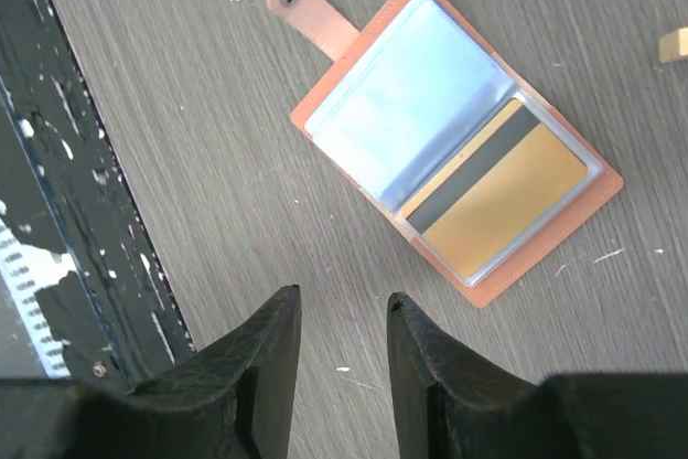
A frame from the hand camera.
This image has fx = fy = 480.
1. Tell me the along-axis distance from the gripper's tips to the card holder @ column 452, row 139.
about 12.5 cm
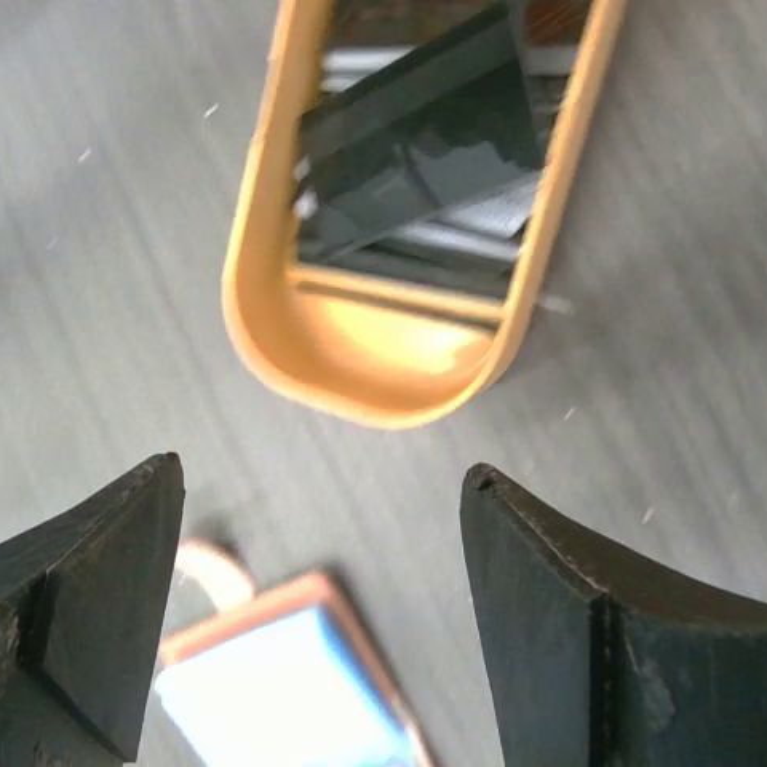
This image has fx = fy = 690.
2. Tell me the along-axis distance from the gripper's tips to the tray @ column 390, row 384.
about 8.7 cm
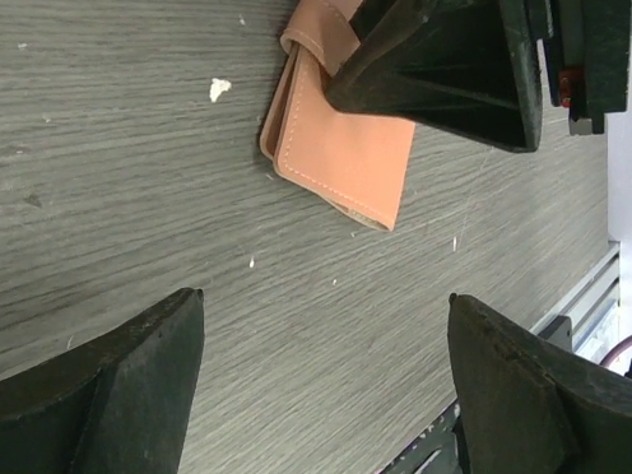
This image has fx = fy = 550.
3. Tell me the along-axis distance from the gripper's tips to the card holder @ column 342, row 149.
about 8.5 cm
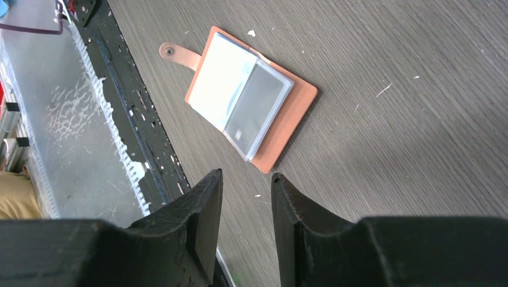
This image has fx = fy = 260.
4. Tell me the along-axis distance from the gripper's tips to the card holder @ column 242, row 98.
about 13.9 cm
